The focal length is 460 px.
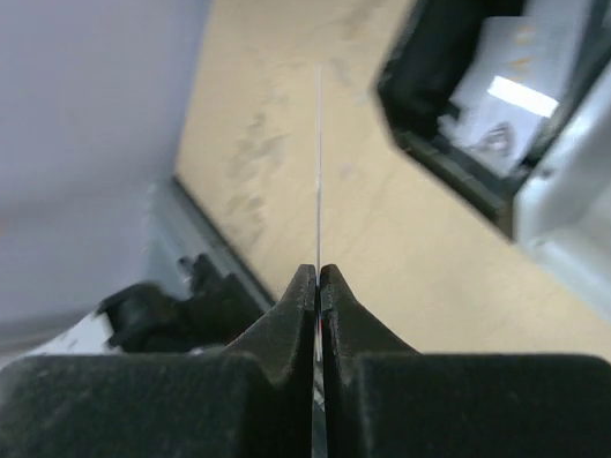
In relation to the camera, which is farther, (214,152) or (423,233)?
(214,152)

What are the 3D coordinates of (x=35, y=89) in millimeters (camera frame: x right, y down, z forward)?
(-344, -178, 582)

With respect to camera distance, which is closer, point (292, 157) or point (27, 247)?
point (292, 157)

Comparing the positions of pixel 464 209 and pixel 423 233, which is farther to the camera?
pixel 423 233

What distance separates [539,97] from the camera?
10.54 inches

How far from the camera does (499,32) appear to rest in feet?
0.933

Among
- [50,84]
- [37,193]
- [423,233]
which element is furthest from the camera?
[37,193]

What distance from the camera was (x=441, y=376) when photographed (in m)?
0.033

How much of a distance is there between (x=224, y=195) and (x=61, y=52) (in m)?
0.269

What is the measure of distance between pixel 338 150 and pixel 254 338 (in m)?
0.360

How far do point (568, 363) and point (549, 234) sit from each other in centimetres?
23.8

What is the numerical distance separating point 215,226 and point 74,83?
262 millimetres

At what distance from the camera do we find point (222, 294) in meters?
0.585

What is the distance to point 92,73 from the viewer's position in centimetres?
60.4

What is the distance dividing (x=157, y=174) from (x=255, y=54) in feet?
1.013

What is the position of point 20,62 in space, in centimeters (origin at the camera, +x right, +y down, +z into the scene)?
(-34.7, -20.3, 55.6)

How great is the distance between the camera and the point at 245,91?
0.552 meters

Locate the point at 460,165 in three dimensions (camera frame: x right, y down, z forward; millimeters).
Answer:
(100, -41, 289)

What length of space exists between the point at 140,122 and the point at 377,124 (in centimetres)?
42.7

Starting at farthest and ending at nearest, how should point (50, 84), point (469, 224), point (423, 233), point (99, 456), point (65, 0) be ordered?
1. point (50, 84)
2. point (65, 0)
3. point (423, 233)
4. point (469, 224)
5. point (99, 456)

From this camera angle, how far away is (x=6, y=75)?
0.557 m

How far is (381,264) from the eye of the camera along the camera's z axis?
398 millimetres

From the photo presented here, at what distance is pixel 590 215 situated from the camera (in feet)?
0.868
